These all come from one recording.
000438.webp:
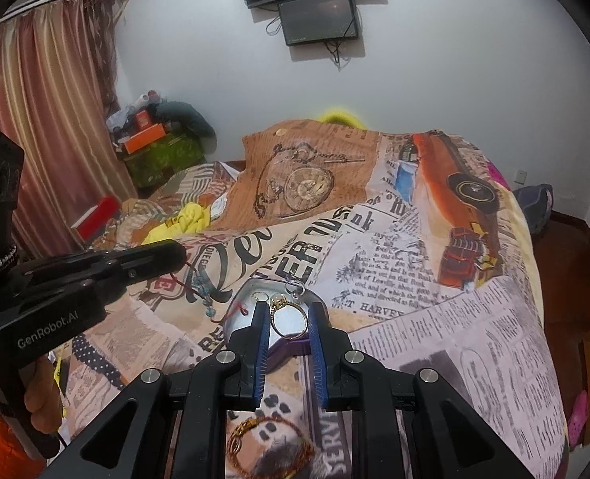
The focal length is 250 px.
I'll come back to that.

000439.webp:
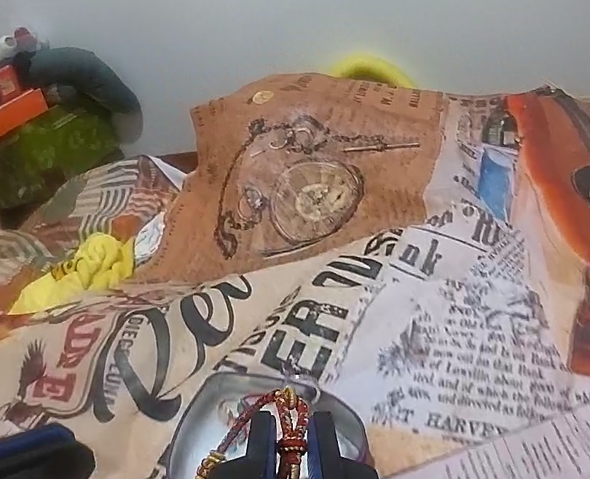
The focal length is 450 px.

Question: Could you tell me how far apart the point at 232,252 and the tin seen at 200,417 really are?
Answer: approximately 14.7 inches

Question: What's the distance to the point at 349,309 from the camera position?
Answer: approximately 12.4 inches

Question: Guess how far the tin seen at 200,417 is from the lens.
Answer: approximately 9.0 inches

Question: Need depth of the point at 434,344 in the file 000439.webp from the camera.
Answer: approximately 11.1 inches

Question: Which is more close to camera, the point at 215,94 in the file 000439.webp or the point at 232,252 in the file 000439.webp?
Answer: the point at 232,252 in the file 000439.webp

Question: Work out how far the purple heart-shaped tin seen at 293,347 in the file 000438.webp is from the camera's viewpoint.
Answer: approximately 8.3 inches

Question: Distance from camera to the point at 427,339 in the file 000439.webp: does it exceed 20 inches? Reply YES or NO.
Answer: NO

